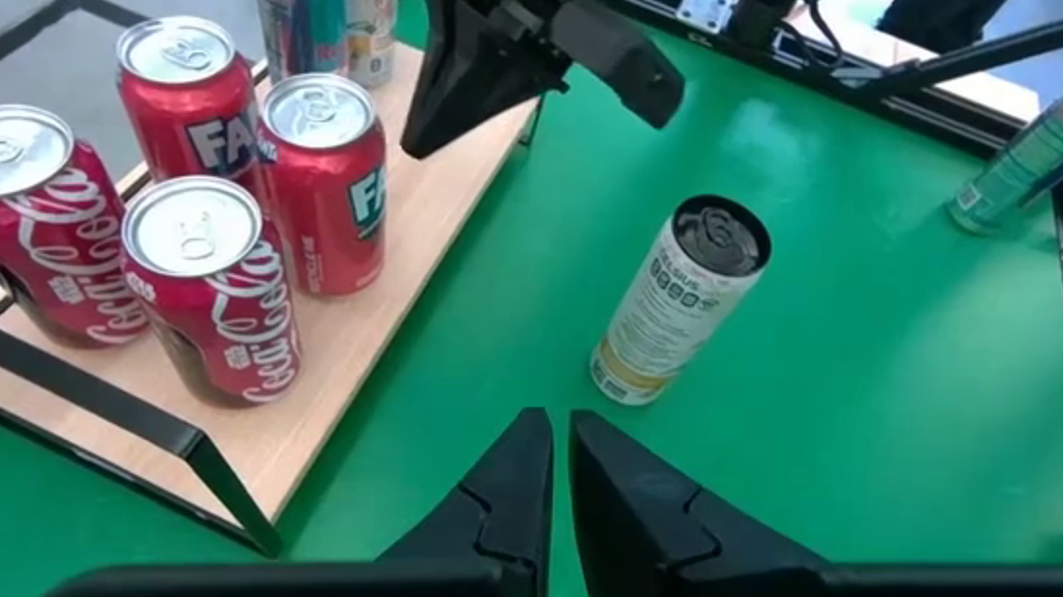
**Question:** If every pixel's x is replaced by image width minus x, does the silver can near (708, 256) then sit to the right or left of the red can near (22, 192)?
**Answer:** left

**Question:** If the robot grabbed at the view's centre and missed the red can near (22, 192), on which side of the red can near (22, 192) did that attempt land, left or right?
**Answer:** right

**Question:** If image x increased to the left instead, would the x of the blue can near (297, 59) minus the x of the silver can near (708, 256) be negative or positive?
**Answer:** positive

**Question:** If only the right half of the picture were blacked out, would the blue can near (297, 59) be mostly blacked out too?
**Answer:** no

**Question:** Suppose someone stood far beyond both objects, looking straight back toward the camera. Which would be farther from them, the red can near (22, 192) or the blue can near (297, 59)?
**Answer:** the red can

